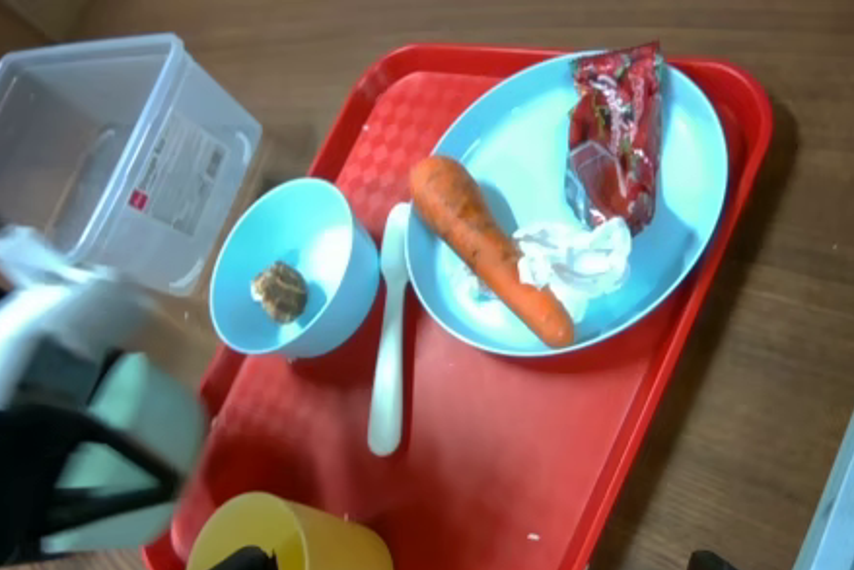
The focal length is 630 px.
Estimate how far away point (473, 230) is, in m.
0.342
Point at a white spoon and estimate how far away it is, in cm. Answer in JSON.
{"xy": [384, 360], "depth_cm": 37.7}
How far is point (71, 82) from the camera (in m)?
0.594
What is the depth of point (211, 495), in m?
0.425
